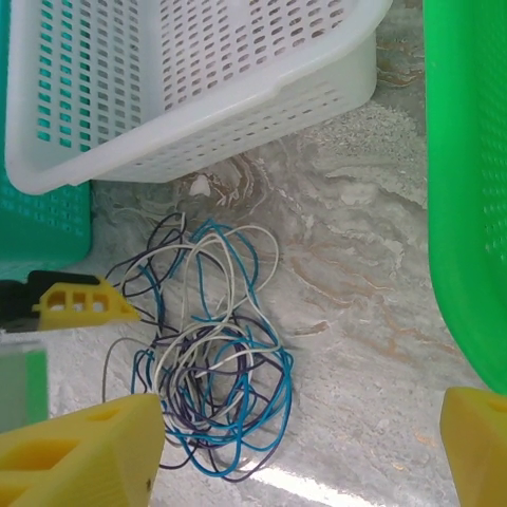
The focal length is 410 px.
Query: To drag the white perforated plastic basket seen at [130, 90] toward the middle of the image, which side of it do you hold, left or right?
a: left b: right
Result: b
Query: Is the teal basket seen at [15, 232] closest to the left or right edge of the photo?
a: left b: right
Result: a
